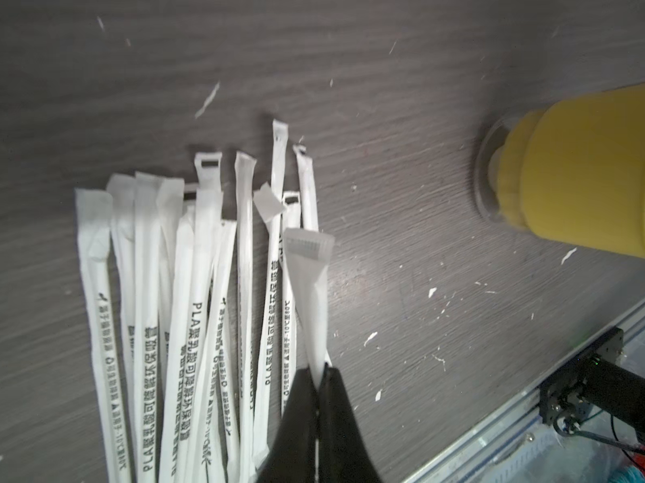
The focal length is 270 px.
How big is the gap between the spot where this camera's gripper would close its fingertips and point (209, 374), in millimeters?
111

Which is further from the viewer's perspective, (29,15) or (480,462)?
(480,462)

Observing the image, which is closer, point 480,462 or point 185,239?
point 185,239

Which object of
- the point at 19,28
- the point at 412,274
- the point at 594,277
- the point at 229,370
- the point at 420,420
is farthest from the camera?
the point at 594,277

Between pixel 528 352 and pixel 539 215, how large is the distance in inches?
9.23

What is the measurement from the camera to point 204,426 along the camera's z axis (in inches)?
7.24

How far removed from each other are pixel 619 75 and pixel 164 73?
50.7cm

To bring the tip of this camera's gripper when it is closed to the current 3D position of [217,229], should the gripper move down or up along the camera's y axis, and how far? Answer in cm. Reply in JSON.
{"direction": "up", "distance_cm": 5.4}

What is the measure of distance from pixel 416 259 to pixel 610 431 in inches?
24.30

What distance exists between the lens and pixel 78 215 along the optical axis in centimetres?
13.7

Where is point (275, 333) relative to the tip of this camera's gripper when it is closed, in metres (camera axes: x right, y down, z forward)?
(-0.031, 0.017, 0.106)

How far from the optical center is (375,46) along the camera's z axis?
19.4 cm

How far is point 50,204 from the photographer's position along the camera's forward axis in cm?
13.3

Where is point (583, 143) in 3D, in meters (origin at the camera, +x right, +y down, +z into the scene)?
(0.174, -0.062, 0.185)

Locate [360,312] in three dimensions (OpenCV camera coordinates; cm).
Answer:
(3.2, 5.7, 23.5)

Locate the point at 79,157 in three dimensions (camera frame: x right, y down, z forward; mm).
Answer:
(-127, -41, 134)

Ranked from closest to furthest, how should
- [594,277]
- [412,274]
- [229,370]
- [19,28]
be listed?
[19,28]
[229,370]
[412,274]
[594,277]

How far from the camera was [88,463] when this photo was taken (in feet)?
0.54

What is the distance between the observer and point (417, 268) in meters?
0.25

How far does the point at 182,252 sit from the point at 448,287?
0.24 metres

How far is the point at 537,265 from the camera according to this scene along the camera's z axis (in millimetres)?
340

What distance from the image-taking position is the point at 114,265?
14.9cm

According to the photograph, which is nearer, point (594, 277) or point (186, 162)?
point (186, 162)

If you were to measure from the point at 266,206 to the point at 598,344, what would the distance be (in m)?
0.56

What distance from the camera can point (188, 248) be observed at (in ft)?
0.51

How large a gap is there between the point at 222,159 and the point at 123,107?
0.06m

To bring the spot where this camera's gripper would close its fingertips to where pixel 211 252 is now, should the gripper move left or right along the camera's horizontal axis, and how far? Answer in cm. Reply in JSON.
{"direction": "left", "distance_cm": 6.4}
